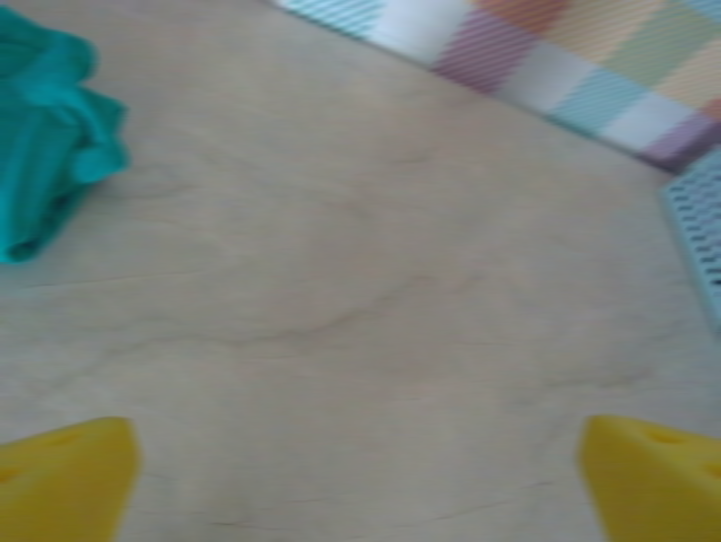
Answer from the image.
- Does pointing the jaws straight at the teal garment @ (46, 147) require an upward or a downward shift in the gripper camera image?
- Up
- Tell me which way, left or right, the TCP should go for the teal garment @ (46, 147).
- Left
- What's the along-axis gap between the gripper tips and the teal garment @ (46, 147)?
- About 18.4 centimeters
